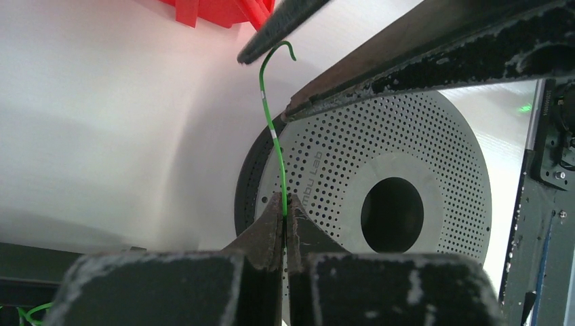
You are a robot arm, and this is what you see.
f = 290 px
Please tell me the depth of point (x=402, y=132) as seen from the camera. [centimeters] 20.2
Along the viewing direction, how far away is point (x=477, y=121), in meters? 0.326
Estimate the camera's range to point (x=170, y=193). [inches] 8.2
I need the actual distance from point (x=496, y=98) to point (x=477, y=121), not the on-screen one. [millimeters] 43
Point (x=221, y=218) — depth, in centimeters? 22.2
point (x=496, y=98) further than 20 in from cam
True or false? false
